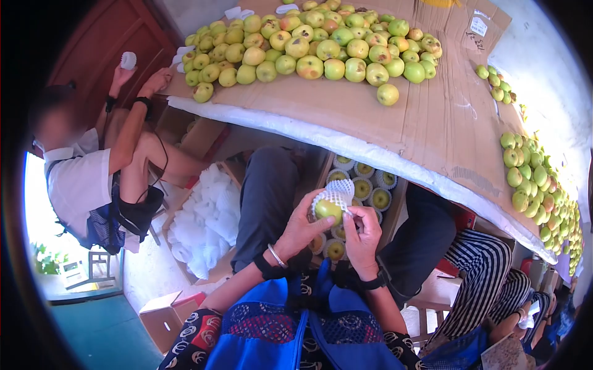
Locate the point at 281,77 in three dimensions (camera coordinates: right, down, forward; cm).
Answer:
(-9.3, -32.0, 45.9)

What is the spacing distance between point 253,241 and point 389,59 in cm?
55.4

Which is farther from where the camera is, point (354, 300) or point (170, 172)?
point (170, 172)

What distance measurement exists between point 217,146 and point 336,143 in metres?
0.71

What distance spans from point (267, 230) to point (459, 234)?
655mm

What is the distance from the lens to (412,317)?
2.297 ft

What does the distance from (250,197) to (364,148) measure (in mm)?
272

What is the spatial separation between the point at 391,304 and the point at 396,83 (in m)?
0.56

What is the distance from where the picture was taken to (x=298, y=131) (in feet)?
1.41

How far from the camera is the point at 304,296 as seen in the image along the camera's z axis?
319mm

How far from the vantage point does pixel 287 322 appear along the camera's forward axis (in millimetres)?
211

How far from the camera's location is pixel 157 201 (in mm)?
645

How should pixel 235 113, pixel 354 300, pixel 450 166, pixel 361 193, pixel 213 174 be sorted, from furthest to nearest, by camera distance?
pixel 361 193
pixel 213 174
pixel 235 113
pixel 450 166
pixel 354 300

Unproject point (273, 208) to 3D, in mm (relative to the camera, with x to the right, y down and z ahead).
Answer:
(-79, 33, 362)

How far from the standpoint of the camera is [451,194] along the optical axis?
38.1 cm

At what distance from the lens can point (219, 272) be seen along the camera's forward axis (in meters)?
0.54

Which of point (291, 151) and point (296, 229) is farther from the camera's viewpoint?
point (291, 151)

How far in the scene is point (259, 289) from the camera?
28.3cm

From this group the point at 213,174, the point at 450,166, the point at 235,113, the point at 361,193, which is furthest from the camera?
the point at 361,193

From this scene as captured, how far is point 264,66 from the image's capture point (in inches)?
16.50

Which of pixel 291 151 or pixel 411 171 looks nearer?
pixel 411 171

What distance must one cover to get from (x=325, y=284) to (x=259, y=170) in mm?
258

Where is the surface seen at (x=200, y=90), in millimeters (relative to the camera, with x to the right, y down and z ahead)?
(-325, -289, 412)
